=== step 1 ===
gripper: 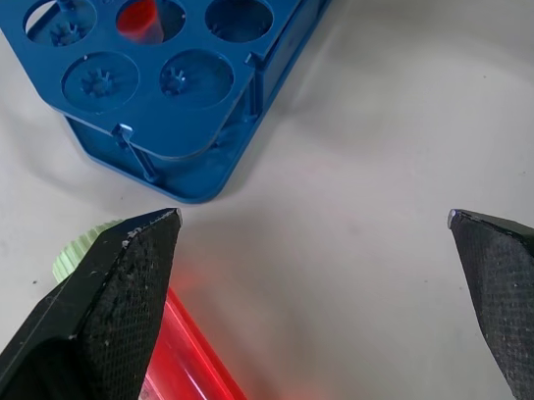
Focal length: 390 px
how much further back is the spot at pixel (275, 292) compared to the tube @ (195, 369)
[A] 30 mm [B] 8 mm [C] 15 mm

[A] 30 mm

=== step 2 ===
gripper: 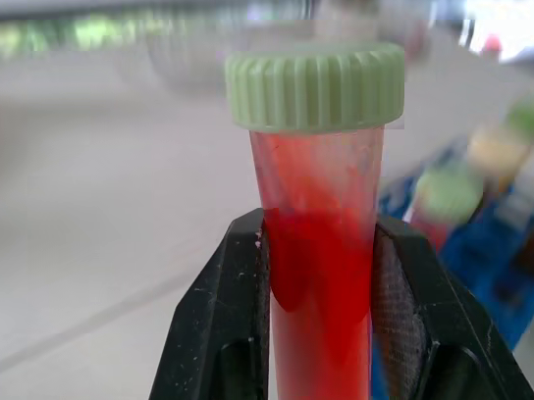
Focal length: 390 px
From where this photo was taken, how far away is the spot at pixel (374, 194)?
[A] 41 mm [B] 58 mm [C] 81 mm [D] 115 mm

[C] 81 mm

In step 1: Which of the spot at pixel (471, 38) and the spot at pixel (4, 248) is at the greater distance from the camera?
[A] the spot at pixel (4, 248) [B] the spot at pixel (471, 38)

[B] the spot at pixel (471, 38)

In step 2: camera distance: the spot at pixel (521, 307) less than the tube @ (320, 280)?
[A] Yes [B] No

[B] No

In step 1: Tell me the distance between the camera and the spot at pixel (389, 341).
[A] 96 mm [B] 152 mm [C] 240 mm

[B] 152 mm

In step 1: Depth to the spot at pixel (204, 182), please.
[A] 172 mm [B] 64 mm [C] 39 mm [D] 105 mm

[A] 172 mm

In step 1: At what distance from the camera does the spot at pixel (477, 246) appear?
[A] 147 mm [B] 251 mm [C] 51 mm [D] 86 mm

[D] 86 mm

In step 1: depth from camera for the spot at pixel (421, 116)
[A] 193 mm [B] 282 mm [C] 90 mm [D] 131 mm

[A] 193 mm

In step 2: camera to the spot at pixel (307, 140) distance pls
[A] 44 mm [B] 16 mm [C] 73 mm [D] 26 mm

[C] 73 mm

